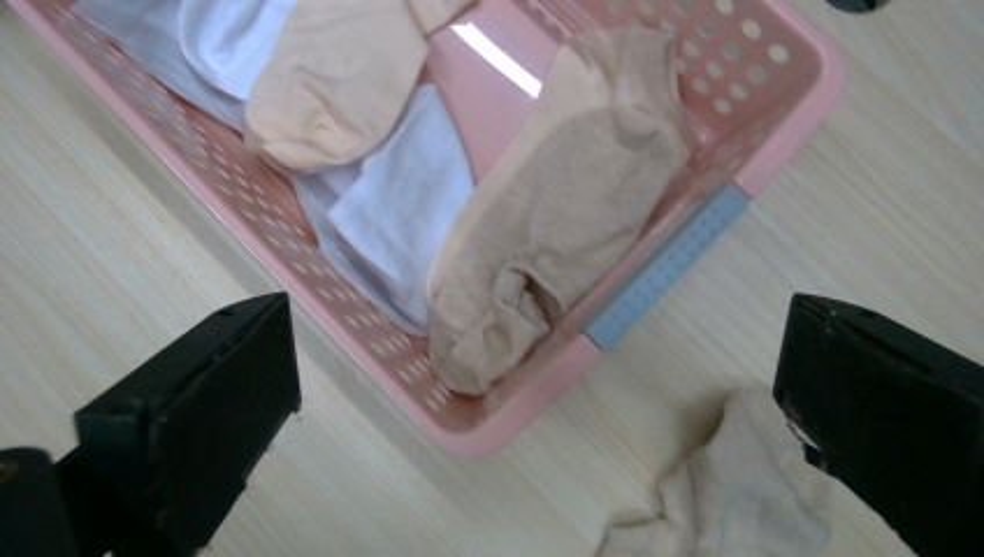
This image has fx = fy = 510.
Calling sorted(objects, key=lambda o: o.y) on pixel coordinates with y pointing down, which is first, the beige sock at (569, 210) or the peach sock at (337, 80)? The peach sock.
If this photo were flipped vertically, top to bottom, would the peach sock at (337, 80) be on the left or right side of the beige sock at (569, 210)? Left.
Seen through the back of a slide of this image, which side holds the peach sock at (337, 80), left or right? Right.
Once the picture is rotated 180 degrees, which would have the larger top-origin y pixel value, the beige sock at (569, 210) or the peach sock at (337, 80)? The peach sock.
